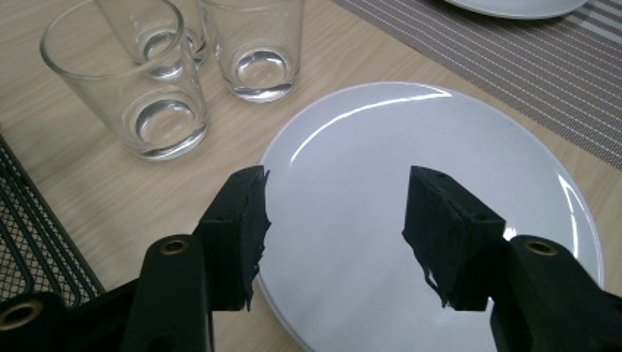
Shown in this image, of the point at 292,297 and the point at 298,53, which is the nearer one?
the point at 292,297

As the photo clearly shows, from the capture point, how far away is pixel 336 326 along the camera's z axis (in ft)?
0.535

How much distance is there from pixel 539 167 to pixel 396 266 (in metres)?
0.119

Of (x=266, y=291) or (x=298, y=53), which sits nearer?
(x=266, y=291)

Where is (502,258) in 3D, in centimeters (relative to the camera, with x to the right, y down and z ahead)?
(4.4, 1.9, 7.1)

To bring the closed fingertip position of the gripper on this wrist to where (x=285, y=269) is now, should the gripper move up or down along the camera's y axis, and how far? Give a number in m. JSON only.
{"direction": "down", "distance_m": 0.046}

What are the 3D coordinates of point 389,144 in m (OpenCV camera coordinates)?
(0.059, -0.022, 0.233)

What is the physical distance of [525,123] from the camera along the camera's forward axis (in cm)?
25.3

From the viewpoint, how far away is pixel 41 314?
0.175 ft

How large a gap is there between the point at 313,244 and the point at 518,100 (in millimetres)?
217

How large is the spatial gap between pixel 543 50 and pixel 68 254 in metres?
0.408

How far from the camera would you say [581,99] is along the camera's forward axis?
0.269 meters

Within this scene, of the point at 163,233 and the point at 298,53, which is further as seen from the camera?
the point at 298,53

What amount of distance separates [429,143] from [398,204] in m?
0.058

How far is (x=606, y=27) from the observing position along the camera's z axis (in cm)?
31.8

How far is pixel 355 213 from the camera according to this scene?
20.6cm

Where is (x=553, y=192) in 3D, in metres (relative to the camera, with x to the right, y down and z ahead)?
(0.157, 0.011, 0.202)

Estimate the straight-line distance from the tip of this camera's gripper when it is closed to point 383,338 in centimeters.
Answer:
9.7

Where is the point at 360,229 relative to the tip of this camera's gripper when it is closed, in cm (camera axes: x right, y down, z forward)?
(2.2, 2.8, 8.8)

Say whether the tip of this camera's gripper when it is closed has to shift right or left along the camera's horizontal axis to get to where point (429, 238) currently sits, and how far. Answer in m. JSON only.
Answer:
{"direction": "right", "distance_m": 0.023}

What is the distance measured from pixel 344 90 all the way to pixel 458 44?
0.147 m

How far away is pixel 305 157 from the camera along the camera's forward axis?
21.8 centimetres

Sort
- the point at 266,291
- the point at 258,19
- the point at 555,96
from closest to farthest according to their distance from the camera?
1. the point at 266,291
2. the point at 258,19
3. the point at 555,96

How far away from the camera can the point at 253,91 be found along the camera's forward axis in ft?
0.810

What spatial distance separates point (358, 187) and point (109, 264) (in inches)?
6.46

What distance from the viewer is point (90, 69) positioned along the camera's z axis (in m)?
0.199

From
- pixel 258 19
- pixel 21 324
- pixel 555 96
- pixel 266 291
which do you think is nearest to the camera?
pixel 21 324
